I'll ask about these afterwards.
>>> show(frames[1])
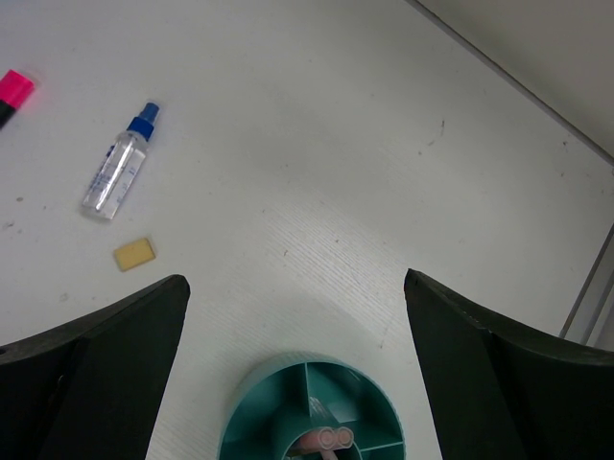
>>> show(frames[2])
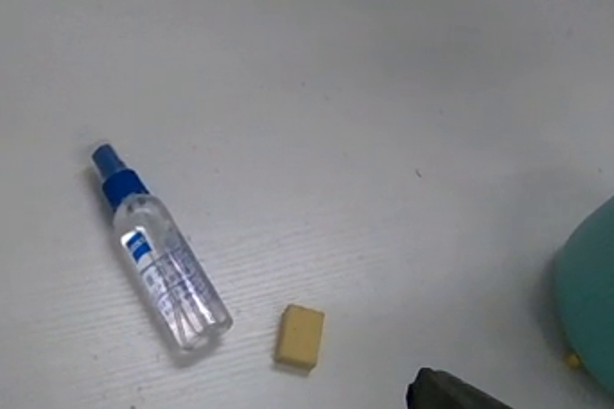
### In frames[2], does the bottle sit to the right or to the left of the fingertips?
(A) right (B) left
B

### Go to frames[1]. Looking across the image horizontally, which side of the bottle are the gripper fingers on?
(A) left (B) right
B

